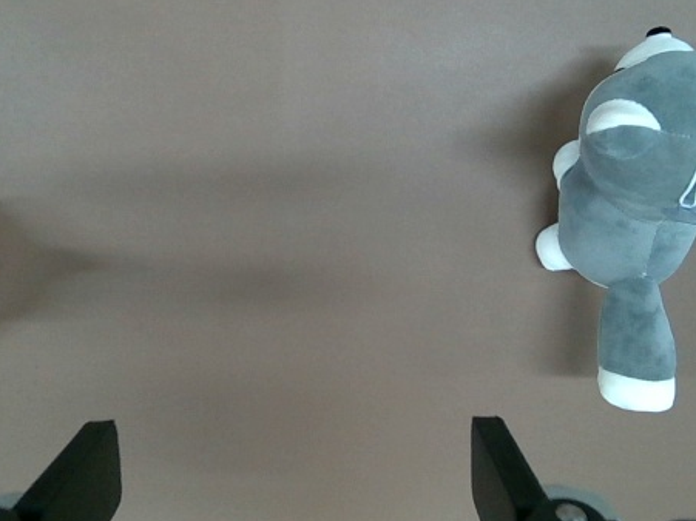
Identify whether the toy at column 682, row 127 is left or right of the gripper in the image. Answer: right
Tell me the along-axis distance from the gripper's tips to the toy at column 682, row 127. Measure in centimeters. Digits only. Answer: 19.6
